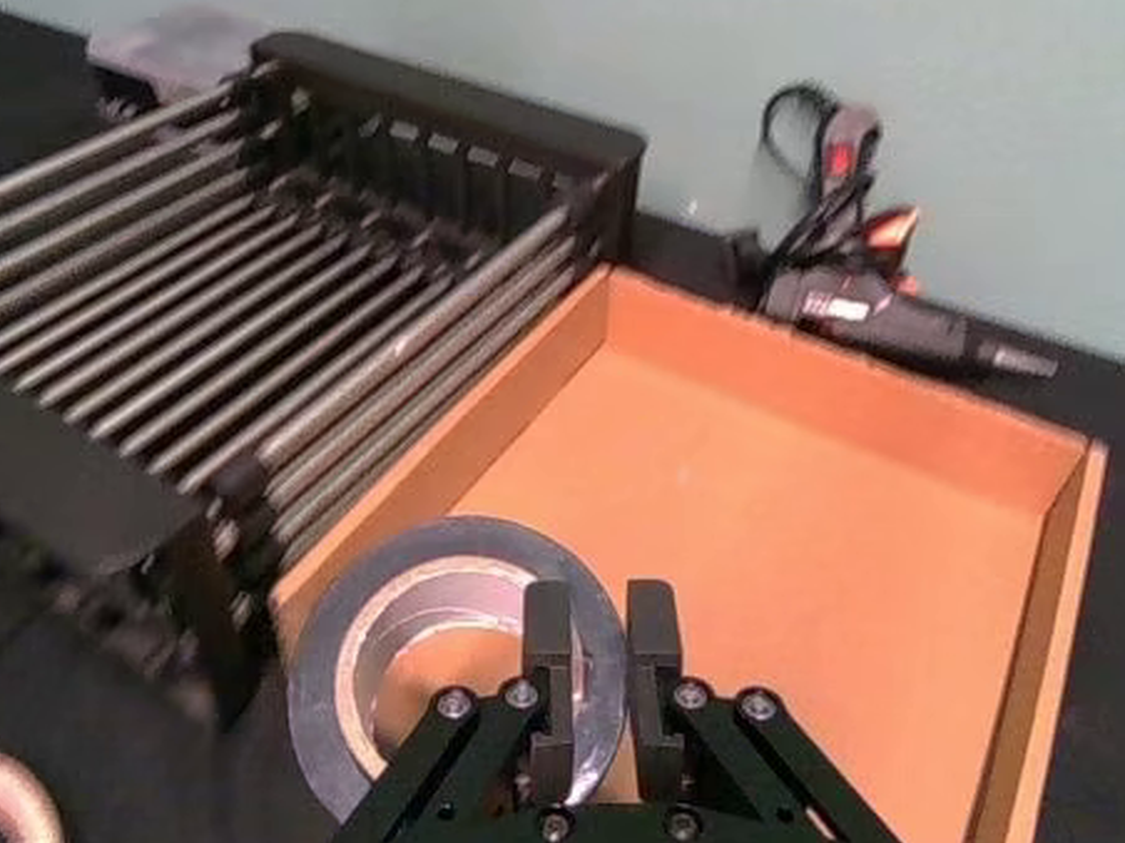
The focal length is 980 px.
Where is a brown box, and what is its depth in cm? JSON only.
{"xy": [869, 533], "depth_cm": 35.2}
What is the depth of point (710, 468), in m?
0.376
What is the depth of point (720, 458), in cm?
38.0
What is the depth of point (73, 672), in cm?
29.8
